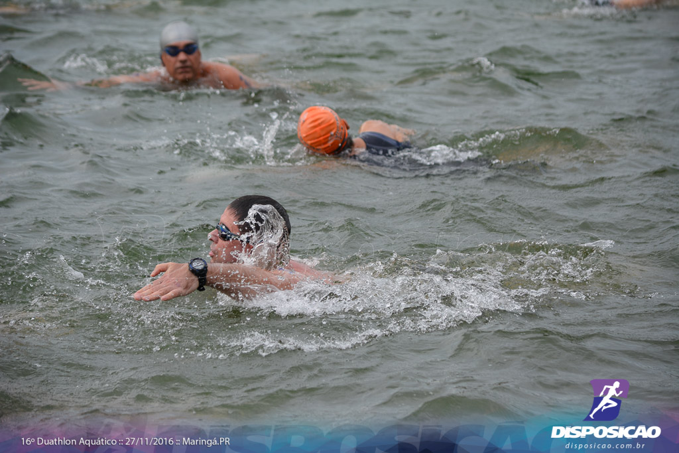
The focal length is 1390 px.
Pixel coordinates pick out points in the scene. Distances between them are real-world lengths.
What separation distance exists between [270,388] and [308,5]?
2843 cm

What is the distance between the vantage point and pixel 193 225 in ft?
41.4

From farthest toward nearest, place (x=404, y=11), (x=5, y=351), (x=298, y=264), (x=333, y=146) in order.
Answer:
1. (x=404, y=11)
2. (x=333, y=146)
3. (x=298, y=264)
4. (x=5, y=351)

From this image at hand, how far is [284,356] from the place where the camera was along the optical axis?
844cm

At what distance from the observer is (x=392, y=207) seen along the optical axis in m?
13.7

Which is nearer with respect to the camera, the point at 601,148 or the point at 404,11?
the point at 601,148

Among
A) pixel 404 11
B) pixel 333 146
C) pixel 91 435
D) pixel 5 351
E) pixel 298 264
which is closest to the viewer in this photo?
pixel 91 435

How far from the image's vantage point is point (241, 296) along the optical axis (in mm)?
9172

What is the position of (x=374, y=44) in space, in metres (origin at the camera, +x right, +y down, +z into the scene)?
(0.69, -3.62, 27.66)

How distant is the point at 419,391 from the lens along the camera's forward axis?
7508 mm

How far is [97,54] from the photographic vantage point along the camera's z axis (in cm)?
2462

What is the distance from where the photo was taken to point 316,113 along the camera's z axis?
15102 mm

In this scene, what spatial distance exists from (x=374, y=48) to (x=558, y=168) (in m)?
12.0

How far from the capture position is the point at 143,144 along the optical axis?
16562mm

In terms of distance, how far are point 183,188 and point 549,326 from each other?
20.5 feet

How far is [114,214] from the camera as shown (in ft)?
42.2

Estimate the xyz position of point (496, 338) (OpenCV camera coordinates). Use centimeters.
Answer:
(97, 69, 860)

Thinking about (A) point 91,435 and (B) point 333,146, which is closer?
(A) point 91,435

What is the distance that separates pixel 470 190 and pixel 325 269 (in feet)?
11.6

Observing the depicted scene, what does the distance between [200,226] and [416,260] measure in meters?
2.30

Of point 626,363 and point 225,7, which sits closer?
point 626,363

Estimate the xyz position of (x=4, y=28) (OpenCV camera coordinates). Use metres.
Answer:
(-6.46, -3.81, 26.84)

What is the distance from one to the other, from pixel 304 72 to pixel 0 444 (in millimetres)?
17316
